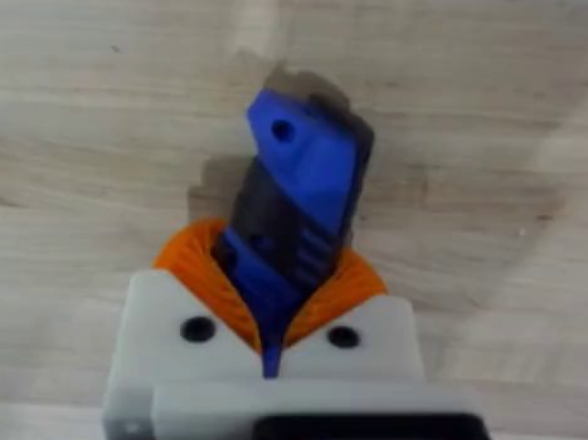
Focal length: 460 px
Query: Who's farther from the camera here, point (492,209) or point (29,360)?
a: point (29,360) b: point (492,209)
Result: a: point (29,360)
